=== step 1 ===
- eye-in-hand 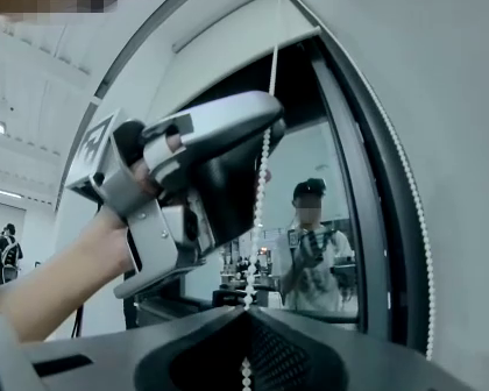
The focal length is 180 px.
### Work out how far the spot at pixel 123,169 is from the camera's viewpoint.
Somewhere near 104mm.

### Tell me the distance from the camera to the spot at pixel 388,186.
Somewhere near 201mm.

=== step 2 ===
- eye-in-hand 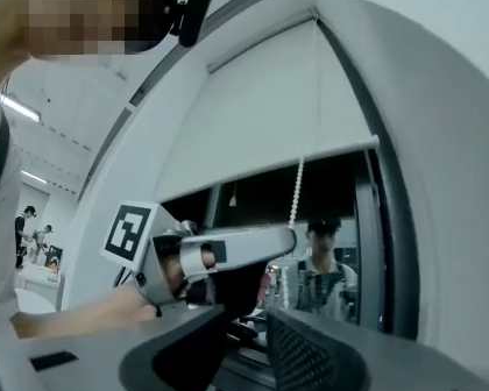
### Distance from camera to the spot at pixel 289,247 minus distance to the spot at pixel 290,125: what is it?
My estimate is -253mm.

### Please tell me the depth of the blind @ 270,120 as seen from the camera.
453mm, roughly.

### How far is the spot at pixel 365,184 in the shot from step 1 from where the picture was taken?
Close to 246mm.

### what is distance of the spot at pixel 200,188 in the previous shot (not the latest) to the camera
Approximately 166mm.

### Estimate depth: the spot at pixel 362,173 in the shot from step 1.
The depth is 253mm.

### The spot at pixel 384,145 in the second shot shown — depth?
Somewhere near 266mm.

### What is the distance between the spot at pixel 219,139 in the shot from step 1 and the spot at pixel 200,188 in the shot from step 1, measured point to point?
Roughly 58mm in a straight line.

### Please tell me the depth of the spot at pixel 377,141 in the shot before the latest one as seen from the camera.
It's about 221mm away.

